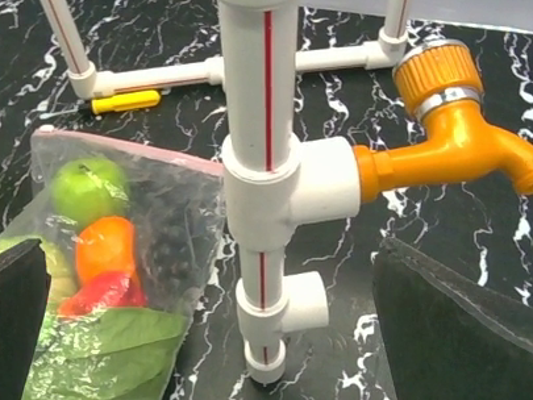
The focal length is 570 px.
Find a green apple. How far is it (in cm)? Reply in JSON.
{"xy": [88, 187], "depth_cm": 55.4}
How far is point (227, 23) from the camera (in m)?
0.175
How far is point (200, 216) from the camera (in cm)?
60.4
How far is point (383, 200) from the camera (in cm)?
60.0
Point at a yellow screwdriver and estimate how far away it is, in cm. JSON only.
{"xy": [138, 99], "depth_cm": 69.8}
